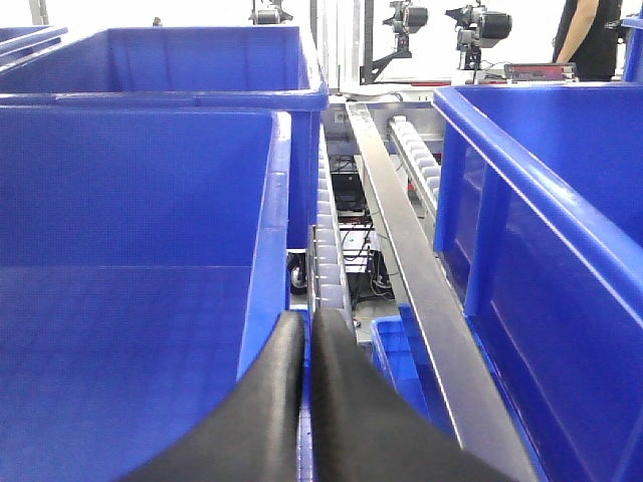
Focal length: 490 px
Input: Could you estimate how far the blue bin at pixel (132, 262) is from the camera?
Output: 48.4cm
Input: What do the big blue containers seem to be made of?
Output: They seem to be made of plastic.
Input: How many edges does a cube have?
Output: Twelve edges
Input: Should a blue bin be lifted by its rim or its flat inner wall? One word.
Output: Rim
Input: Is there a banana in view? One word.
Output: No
